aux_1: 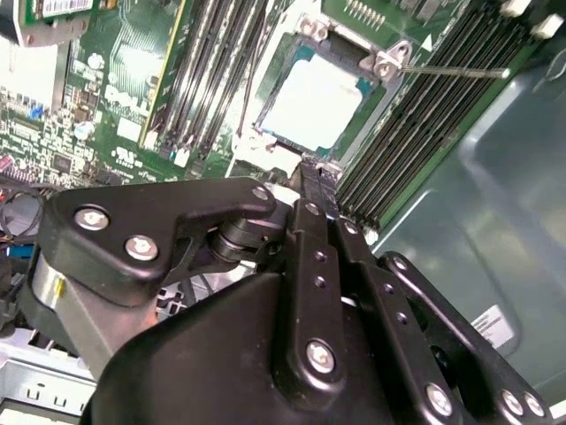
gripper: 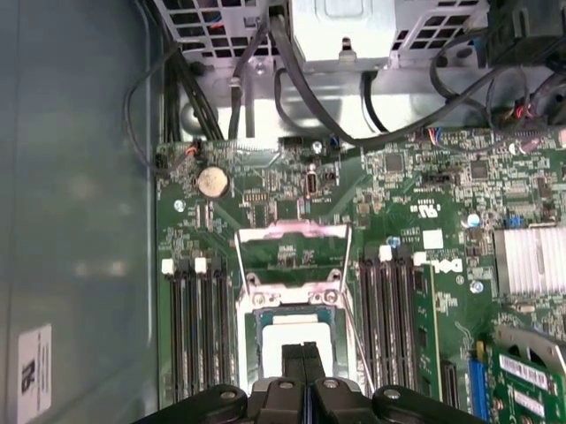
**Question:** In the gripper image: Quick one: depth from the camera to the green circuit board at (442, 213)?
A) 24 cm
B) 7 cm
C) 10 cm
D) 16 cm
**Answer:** A) 24 cm

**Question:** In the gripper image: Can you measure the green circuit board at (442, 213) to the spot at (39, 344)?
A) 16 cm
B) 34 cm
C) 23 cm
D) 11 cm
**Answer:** C) 23 cm

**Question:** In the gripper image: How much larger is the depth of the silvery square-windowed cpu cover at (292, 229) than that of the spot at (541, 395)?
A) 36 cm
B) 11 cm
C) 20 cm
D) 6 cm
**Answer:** D) 6 cm

